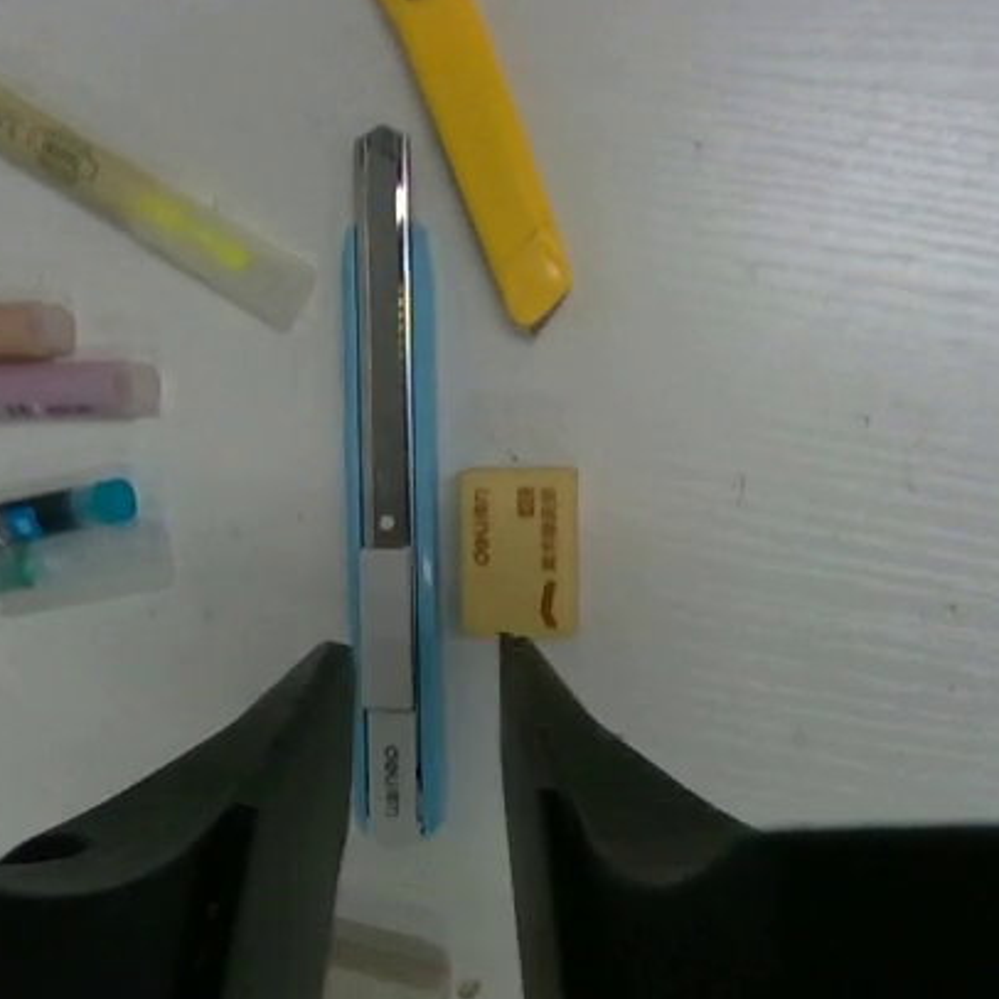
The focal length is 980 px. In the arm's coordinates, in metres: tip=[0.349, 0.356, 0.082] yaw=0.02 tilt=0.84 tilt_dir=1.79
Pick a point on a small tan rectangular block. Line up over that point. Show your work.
Small tan rectangular block: at (517, 513)
Going straight down, the gripper lands at: (476, 624)
Gap right in the picture ≈ 0.008 m
Gap up in the picture ≈ 0.021 m
Picture right, in the arm's axes = (cos(yaw), sin(yaw)) = (cos(0.02), sin(0.02)) = (1.000, 0.020)
Picture up, in the arm's axes = (-sin(yaw), cos(yaw)) = (-0.020, 1.000)
Move = gap right × picture right + gap up × picture up = 0.008 × (1.000, 0.020) + 0.021 × (-0.020, 1.000) = (0.008, 0.021) m
Target = tip + move = (0.349, 0.356) + (0.008, 0.021) = (0.357, 0.377) m
Length of the move = √(0.008² + 0.021²) = 0.022 m
Already lined up (within 0.02 m)? 0.022 ≥ 0.02, so no
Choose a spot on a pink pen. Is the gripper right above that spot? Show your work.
Pink pen: at (102, 390)
Going straight down, the gripper lands at: (476, 624)
Gap right in the picture ≈ -0.078 m
Gap up in the picture ≈ 0.047 m
Picture right, in the arm's axes = (cos(yaw), sin(yaw)) = (cos(0.02), sin(0.02)) = (1.000, 0.020)
Picture up, in the arm's axes = (-sin(yaw), cos(yaw)) = (-0.020, 1.000)
Move = gap right × picture right + gap up × picture up = -0.078 × (1.000, 0.020) + 0.047 × (-0.020, 1.000) = (-0.079, 0.045) m
Target = tip + move = (0.349, 0.356) + (-0.079, 0.045) = (0.270, 0.401) m
Length of the move = √((-0.079)² + 0.045²) = 0.091 m
Lined up (within 0.02 m)? 0.091 ≥ 0.02, so no
